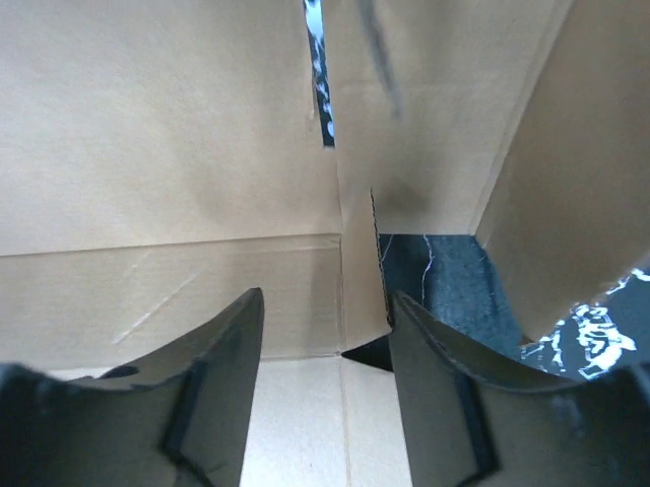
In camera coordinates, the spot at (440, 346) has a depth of 9.0 centimetres.
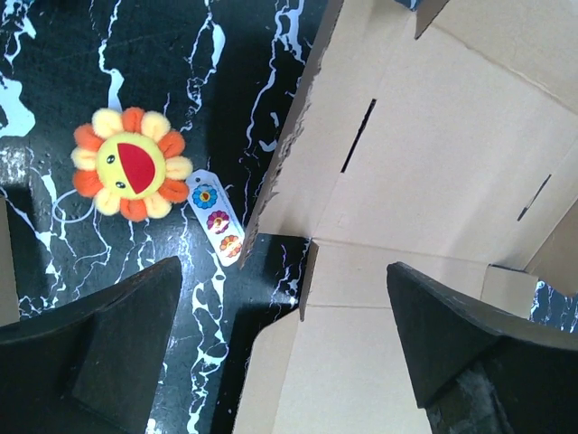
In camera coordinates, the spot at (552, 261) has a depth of 42.5 centimetres.
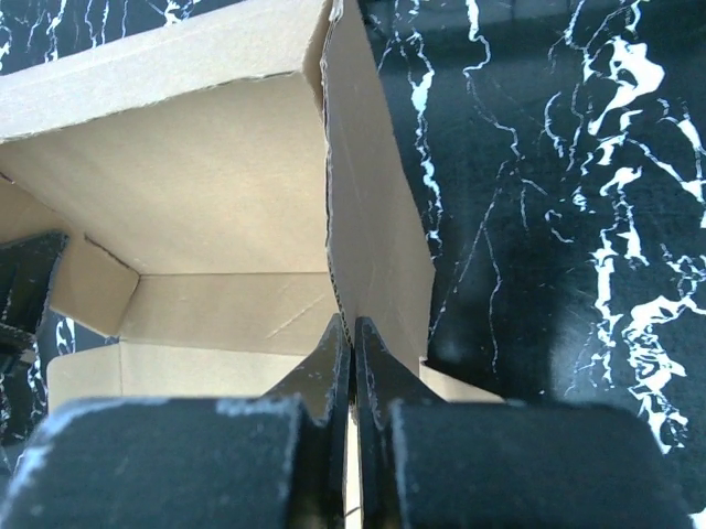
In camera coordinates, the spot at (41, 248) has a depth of 27.9 centimetres.
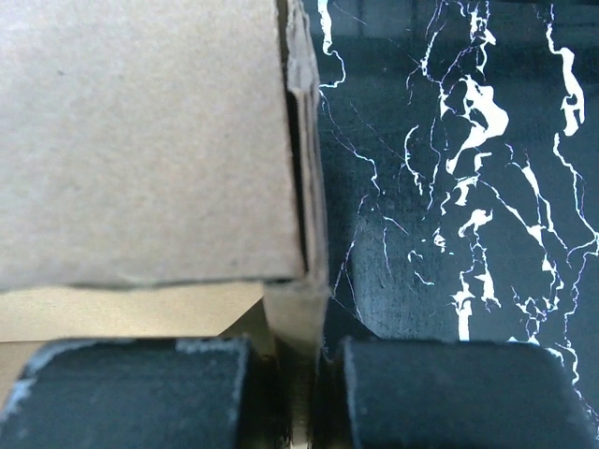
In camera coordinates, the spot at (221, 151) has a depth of 5.6 centimetres.
